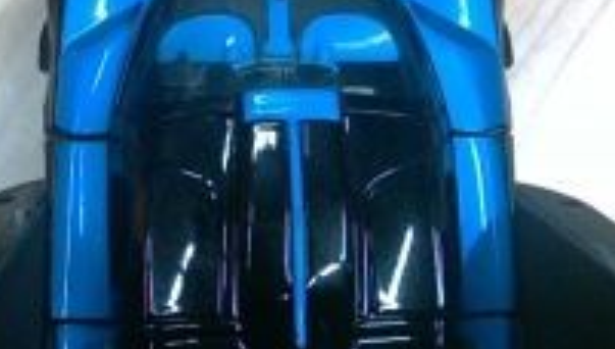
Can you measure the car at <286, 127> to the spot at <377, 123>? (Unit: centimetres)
1.2 cm
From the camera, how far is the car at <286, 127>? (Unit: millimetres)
Roughly 80 mm from the viewpoint.
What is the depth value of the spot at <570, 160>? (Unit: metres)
I'd estimate 0.161 m.
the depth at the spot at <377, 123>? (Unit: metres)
Maybe 0.084 m.
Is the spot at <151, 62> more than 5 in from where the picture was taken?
nope
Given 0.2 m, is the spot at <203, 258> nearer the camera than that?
yep
